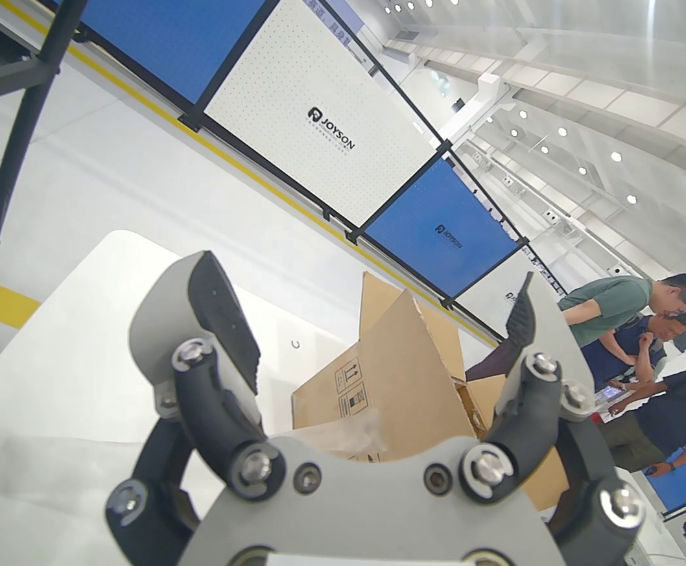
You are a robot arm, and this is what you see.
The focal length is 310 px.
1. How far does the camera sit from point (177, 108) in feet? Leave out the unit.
6.6
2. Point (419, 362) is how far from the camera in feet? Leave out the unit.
1.1
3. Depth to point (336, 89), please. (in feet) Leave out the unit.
6.5
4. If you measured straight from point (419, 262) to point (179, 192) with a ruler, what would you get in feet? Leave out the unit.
7.2
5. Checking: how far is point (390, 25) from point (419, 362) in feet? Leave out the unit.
26.9
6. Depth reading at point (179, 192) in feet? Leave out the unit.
5.2
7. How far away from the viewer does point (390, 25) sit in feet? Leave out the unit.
20.2
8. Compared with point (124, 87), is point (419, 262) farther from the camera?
yes
